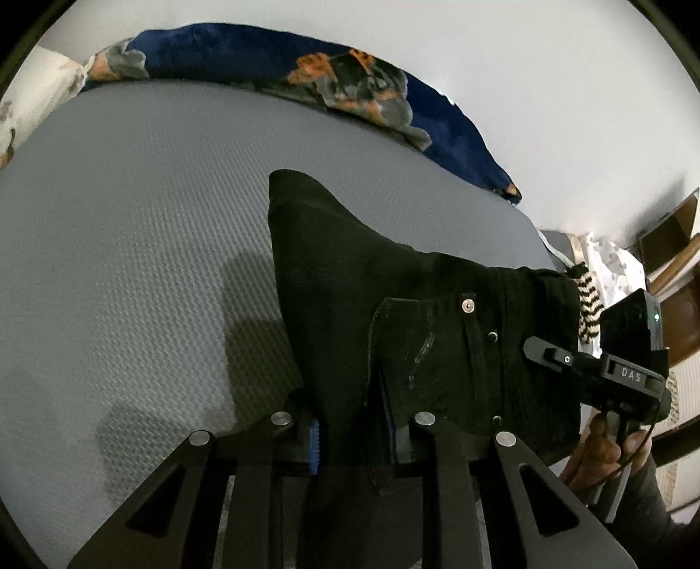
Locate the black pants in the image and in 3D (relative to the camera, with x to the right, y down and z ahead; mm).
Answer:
(394, 307), at (22, 6, 140)

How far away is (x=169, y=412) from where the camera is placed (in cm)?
13.2

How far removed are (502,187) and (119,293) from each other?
74.7 cm

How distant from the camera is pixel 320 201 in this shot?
148mm

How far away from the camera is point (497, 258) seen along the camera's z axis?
1.383 feet

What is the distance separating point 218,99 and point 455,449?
1.505 feet

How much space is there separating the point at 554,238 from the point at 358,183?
946 millimetres

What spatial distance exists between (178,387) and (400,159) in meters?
0.442

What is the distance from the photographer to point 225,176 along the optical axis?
0.760 ft

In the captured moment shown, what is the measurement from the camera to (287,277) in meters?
0.123

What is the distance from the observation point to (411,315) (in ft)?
0.470

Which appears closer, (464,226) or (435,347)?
(435,347)

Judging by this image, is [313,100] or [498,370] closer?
[498,370]

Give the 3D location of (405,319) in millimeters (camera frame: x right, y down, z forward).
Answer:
(28, 12, 141)

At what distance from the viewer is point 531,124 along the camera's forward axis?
471 millimetres

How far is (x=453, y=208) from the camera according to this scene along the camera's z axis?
41.9cm

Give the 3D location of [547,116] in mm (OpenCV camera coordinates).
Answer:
(502, -461, 436)

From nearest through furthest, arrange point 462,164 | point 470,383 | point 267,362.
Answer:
point 470,383 < point 267,362 < point 462,164
